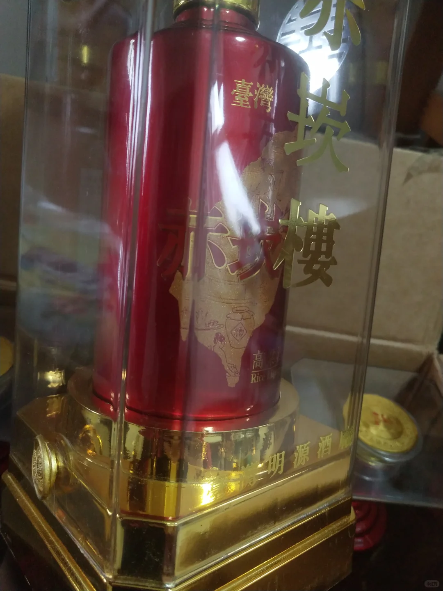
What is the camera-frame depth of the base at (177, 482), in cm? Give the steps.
Edge pixels: (2, 482), (348, 480)
Physical span across the view ≈ 15.8 cm
Span in pixels = √((348 - 2)² + (482 - 480)²) = 346 px
Focal length ≈ 510 px
Distance = focal length · physical span / span in pixels = 510 · 15.8 / 346 = 23.3 cm
